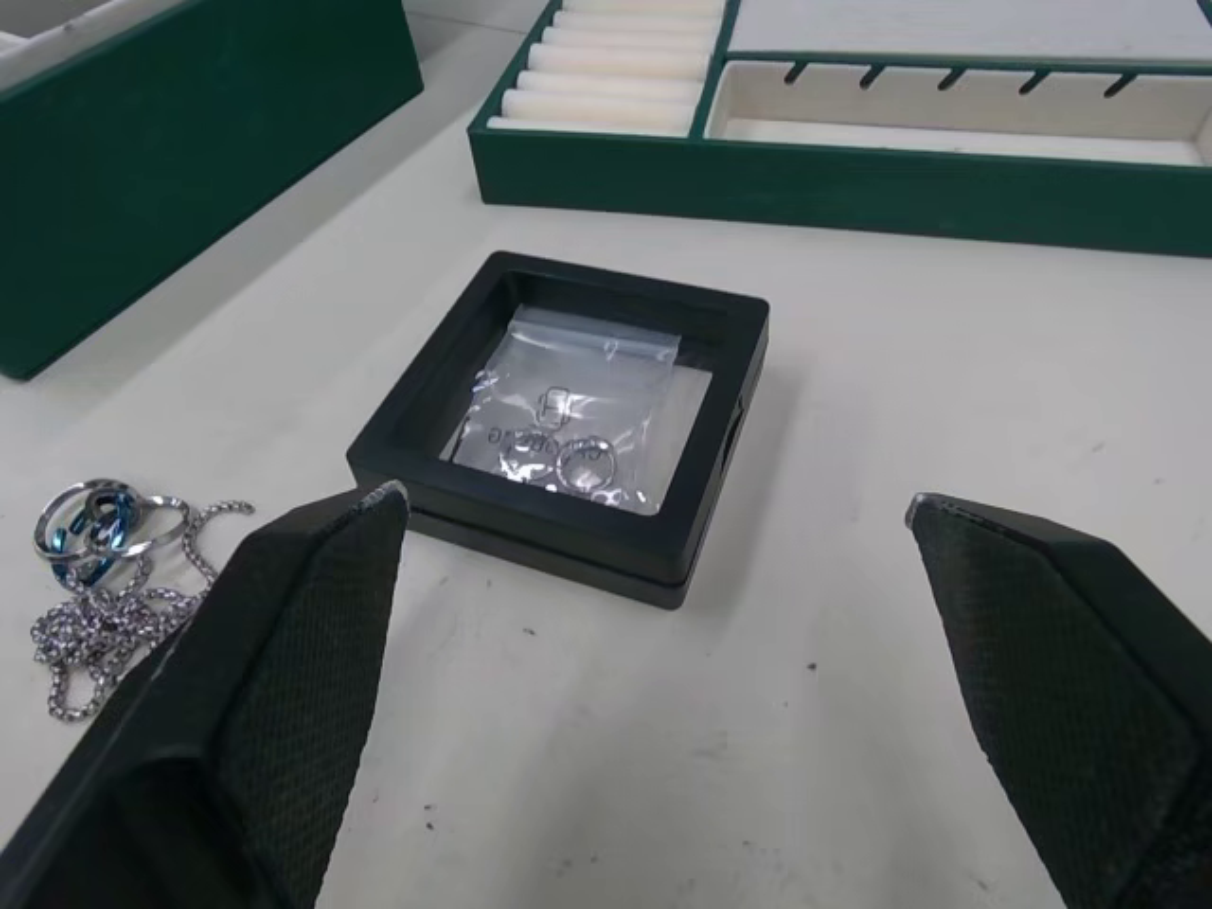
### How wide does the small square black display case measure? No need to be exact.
0.07 m.

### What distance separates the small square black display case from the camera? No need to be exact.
0.13 m.

